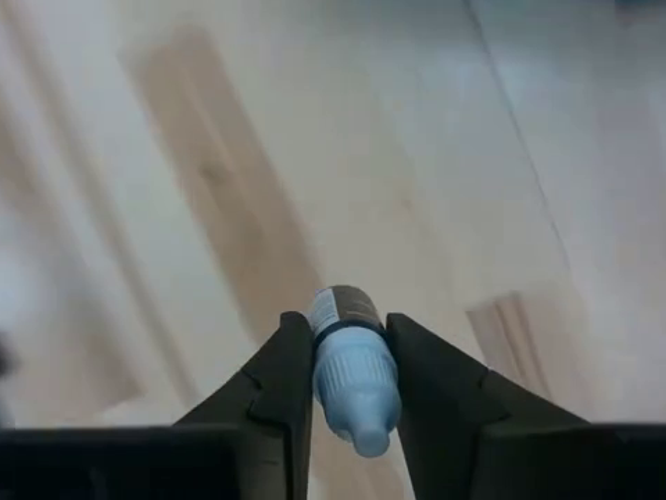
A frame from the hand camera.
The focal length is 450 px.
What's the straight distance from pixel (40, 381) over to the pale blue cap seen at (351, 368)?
My estimate is 205mm.
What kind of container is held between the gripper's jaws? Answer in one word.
Bottle
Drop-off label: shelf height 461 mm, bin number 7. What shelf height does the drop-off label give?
The label gives a shelf height of 461 mm.
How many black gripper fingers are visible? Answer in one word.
Two
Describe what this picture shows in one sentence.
A black gripper holds a small bottle with a pale blue, ridged cap above a light wood-look surface.
